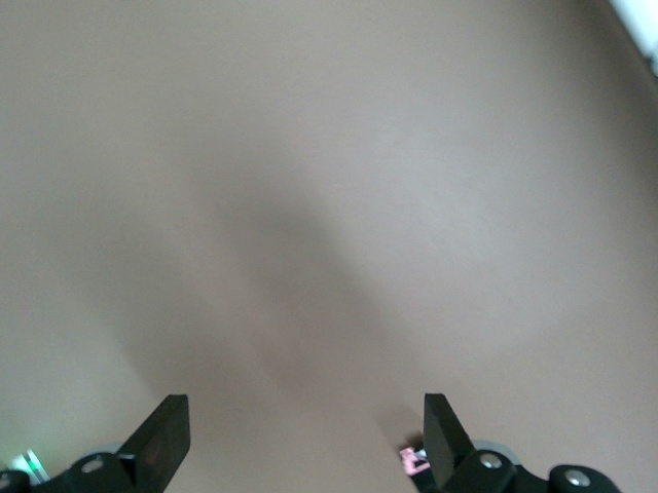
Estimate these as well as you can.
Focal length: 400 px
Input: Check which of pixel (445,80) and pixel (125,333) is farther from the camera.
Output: pixel (125,333)
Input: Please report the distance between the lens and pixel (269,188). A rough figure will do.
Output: approximately 45 cm
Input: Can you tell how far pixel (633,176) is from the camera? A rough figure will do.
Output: approximately 41 cm
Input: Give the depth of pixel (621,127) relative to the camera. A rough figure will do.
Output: approximately 41 cm
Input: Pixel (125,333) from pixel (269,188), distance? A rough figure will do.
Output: approximately 25 cm
